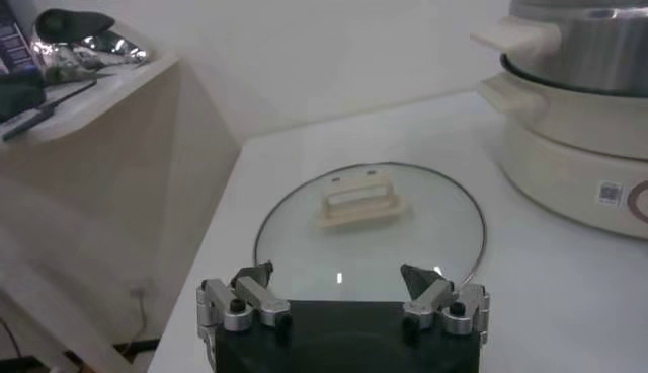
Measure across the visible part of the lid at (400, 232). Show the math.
Actual size ≈ 28.1 cm
Edge pixels: (259, 232), (485, 232)
Apparent size = 485 - 259 = 226 px
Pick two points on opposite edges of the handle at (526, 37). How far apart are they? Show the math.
Actual size ≈ 7.0 cm
Edge pixels: (483, 30), (560, 43)
Apparent size = sqrt((560 - 483)^2 + (43 - 30)^2) = 78 px
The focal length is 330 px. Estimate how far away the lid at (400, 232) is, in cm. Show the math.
Distance = focal length * actual size / apparent size = 330 * 28.1 / 226 = 41.0 cm
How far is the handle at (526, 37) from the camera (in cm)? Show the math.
Distance = focal length * actual size / apparent size = 330 * 7.0 / 78 = 29.6 cm
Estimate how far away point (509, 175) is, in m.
0.41
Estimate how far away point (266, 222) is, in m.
0.47
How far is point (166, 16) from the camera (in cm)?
60.2
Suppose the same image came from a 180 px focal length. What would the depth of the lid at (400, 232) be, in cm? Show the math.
Distance = focal length * actual size / apparent size = 180 * 28.1 / 226 = 22.4 cm
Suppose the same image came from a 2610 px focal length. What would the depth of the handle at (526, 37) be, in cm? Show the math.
Distance = focal length * actual size / apparent size = 2610 * 7.0 / 78 = 234.2 cm
